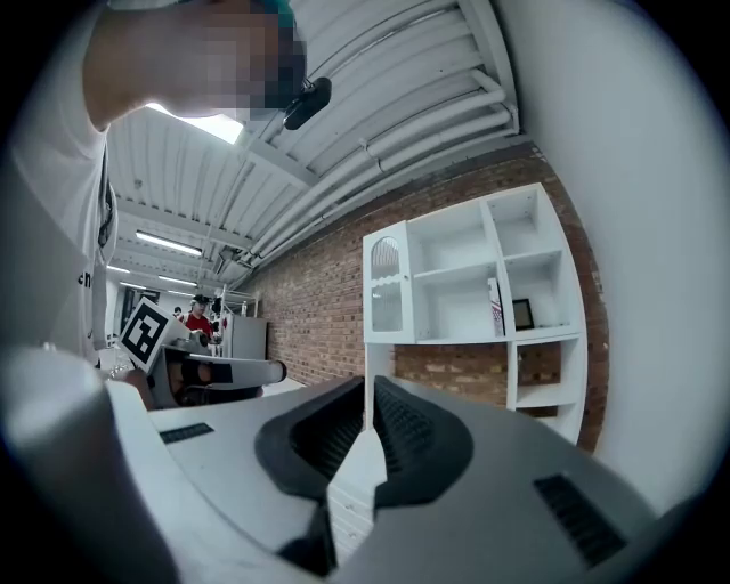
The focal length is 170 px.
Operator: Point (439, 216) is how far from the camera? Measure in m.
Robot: 0.809 metres
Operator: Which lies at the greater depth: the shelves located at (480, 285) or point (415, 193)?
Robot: Point (415, 193)
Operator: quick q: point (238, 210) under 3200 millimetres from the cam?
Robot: Yes
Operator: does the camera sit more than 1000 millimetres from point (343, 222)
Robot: Yes
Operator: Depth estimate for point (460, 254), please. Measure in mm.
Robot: 914 millimetres
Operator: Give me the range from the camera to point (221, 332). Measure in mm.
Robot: 2122 millimetres
